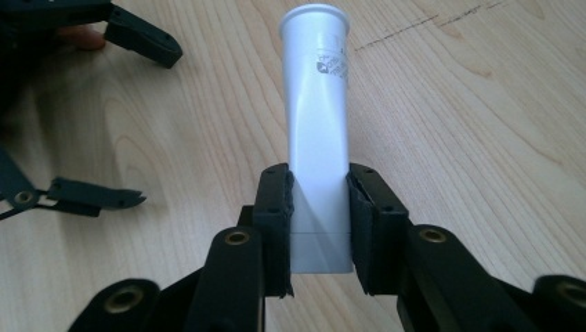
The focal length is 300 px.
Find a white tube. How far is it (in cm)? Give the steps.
Pixel: (314, 24)
Edge pixels: (289, 138), (346, 138)
Apparent size = 346 - 289 = 57 px
Real size: about 1.8 cm
Depth = focal length * real size / apparent size = 300 * 1.8 / 57 = 9.5 cm
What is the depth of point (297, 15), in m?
0.108
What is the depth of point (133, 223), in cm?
16.7
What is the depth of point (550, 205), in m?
0.163
